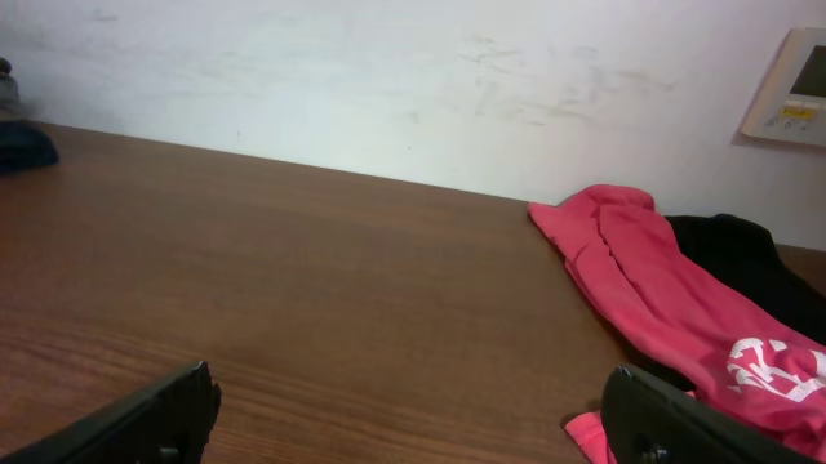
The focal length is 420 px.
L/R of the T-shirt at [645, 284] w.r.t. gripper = right
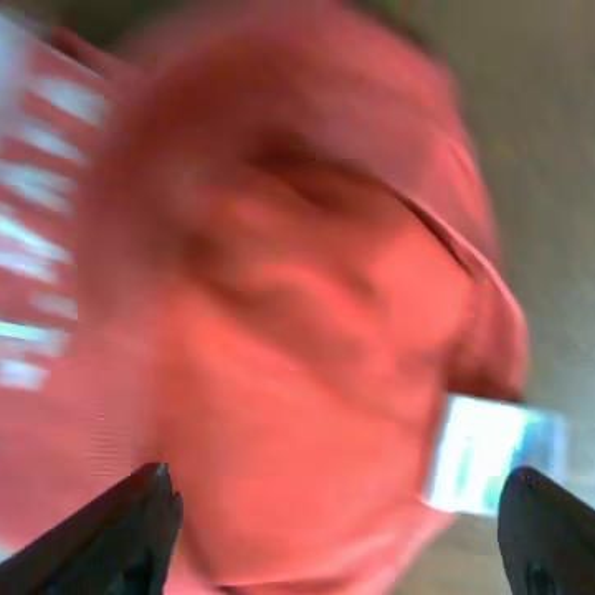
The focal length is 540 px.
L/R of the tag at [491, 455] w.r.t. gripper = right
